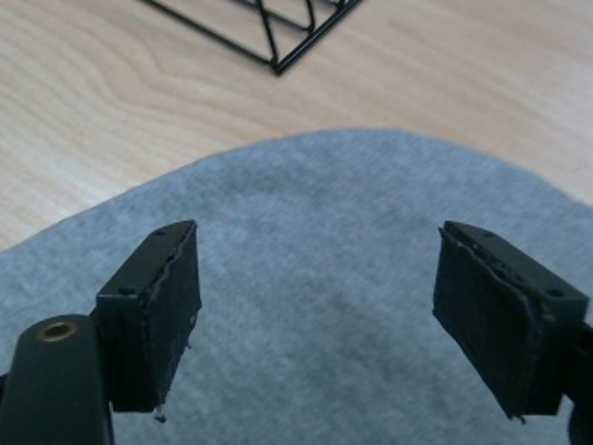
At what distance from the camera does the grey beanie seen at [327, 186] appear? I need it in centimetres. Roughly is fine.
16 centimetres
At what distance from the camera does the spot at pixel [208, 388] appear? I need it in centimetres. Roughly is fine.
12 centimetres
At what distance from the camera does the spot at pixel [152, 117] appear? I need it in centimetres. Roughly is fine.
17 centimetres
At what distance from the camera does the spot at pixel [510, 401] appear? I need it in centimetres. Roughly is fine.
7 centimetres
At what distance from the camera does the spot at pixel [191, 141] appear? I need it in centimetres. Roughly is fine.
17 centimetres
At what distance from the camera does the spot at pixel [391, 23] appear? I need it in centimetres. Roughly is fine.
23 centimetres
